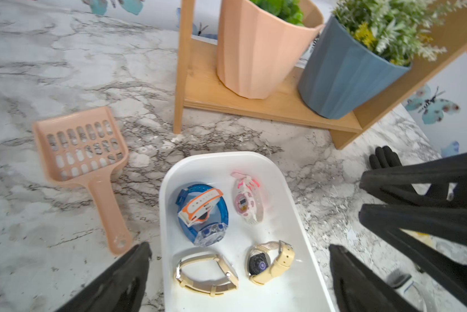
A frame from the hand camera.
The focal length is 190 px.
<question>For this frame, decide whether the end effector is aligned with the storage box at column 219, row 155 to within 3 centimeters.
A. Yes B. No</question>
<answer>B.</answer>
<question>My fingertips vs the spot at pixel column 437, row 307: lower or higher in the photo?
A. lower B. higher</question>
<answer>B.</answer>
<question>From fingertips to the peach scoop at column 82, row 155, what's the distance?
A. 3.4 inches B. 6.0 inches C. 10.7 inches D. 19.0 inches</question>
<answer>C.</answer>
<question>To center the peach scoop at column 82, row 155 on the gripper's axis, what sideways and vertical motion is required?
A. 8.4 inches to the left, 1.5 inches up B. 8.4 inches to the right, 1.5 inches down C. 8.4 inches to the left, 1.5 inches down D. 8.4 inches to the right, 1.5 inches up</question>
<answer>C.</answer>
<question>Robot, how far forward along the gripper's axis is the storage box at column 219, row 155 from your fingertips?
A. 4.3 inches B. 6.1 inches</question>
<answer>B.</answer>
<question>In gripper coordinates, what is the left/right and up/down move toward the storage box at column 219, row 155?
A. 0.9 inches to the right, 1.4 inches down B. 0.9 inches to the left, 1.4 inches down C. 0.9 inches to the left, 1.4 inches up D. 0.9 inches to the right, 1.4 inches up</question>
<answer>B.</answer>
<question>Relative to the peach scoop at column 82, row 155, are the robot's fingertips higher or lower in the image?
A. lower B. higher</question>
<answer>A.</answer>
